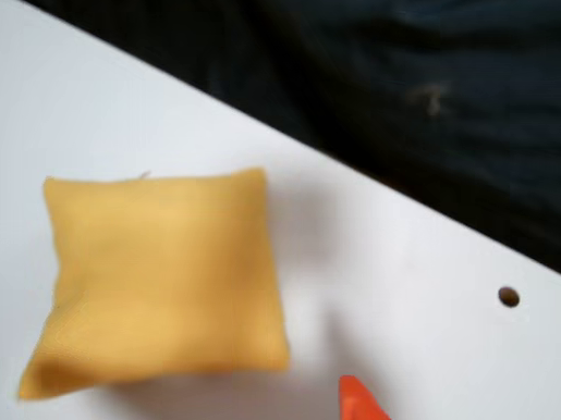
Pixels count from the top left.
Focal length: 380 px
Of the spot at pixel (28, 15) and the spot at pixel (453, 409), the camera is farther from the spot at pixel (28, 15).
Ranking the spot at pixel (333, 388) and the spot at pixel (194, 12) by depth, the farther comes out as the spot at pixel (194, 12).
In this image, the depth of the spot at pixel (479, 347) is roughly 159 mm.
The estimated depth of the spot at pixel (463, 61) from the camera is 241 mm.
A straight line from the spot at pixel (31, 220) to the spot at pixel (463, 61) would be 256 mm long.
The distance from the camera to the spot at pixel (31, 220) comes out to 160 mm.
